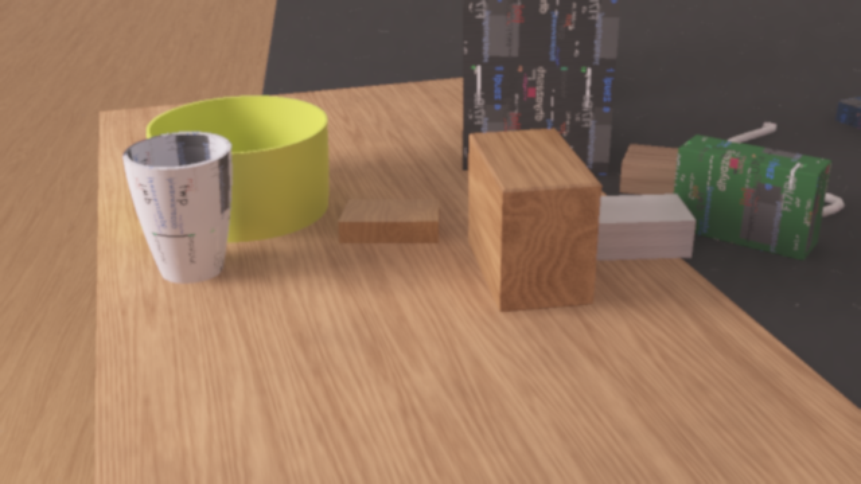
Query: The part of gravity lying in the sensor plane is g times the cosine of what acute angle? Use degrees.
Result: 26
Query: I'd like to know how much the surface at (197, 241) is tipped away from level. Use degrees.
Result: 79
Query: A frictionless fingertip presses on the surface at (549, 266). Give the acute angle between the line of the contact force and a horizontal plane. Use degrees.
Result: 0
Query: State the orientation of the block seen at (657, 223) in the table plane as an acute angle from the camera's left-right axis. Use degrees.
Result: 3
